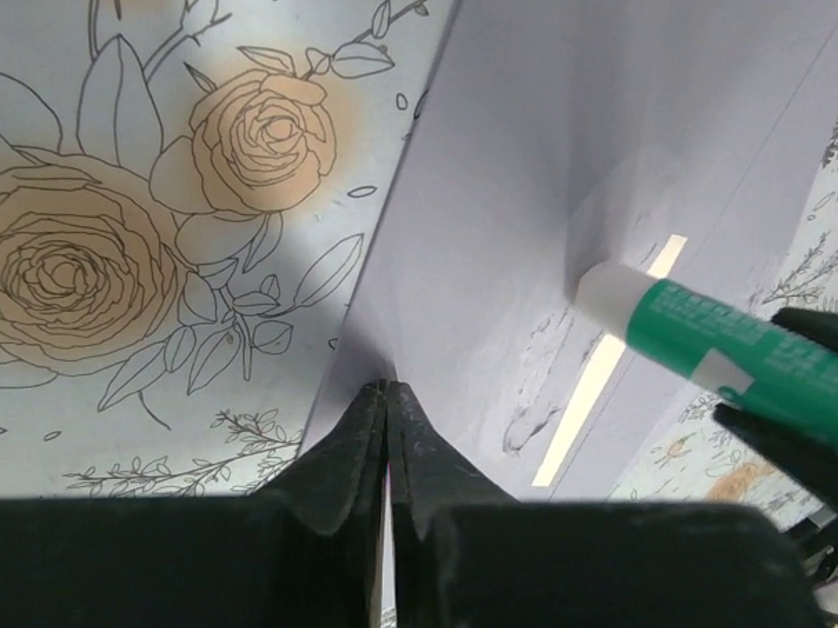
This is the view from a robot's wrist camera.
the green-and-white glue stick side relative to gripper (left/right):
Right
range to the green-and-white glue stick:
5 inches
